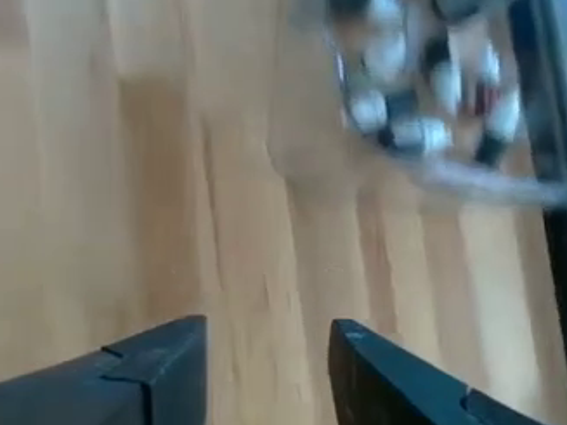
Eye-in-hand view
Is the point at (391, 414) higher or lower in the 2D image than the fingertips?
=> lower
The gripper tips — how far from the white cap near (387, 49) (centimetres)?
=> 28.5 cm
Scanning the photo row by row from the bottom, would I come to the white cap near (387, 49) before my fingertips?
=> no
